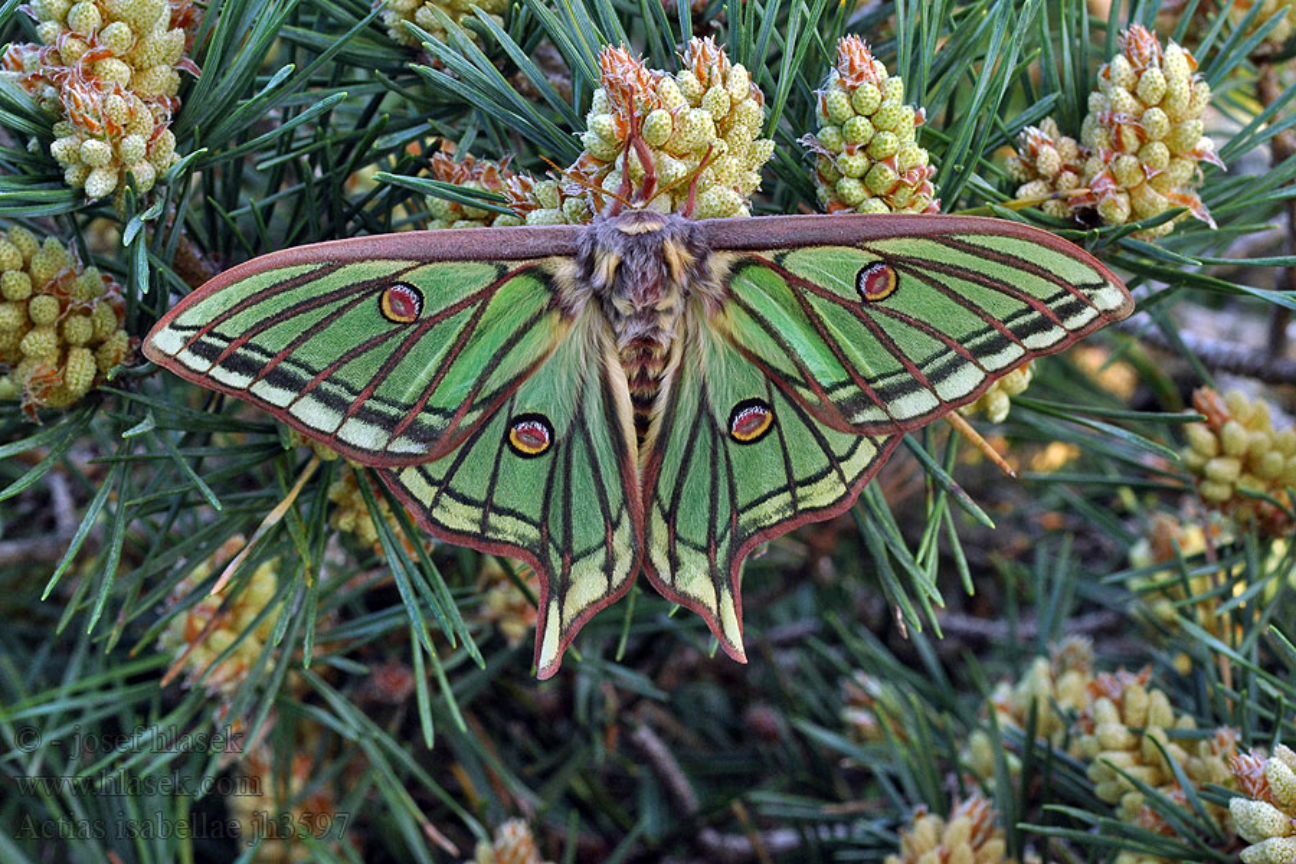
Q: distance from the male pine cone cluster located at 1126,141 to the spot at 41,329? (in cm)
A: around 9.3 centimeters
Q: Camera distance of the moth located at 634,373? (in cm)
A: around 14.7 centimeters
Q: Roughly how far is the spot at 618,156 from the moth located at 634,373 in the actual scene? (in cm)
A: around 2.6 centimeters
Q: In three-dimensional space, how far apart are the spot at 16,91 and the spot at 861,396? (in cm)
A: around 7.3 centimeters
